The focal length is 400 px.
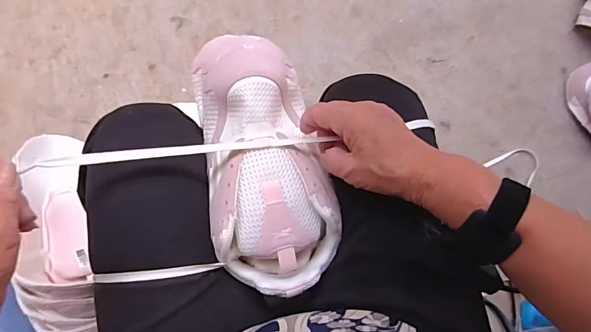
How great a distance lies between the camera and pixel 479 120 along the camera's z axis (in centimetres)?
79.6

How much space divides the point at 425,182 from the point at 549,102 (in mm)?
674

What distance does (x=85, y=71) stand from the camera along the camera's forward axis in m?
0.839

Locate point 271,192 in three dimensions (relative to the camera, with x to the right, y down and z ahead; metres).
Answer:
(-0.021, 0.023, 0.352)

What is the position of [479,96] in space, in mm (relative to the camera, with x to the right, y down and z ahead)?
(370, -139, 808)

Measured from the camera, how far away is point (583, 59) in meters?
0.820

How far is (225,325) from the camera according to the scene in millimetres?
360

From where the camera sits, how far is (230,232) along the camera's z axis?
344 mm

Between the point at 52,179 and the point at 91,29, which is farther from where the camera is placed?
the point at 91,29

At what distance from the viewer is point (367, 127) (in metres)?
0.310

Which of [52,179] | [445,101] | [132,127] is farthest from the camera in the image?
[445,101]

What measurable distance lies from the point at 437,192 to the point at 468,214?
2.6 centimetres

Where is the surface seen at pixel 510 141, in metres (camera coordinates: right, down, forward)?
(0.423, -0.048, 0.790)

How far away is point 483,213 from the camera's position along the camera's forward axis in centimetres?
27.7

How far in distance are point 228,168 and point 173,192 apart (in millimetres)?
54

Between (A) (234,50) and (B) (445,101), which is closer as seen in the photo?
(A) (234,50)

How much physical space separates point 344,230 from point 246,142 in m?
0.128

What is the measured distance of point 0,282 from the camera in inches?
10.13

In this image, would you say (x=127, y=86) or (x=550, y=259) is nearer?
(x=550, y=259)

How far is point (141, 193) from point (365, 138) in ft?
0.642

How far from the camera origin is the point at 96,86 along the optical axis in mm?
839

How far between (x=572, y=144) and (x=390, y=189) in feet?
2.178

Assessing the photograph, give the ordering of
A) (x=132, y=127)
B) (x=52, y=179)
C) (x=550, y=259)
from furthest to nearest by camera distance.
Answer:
1. (x=52, y=179)
2. (x=132, y=127)
3. (x=550, y=259)
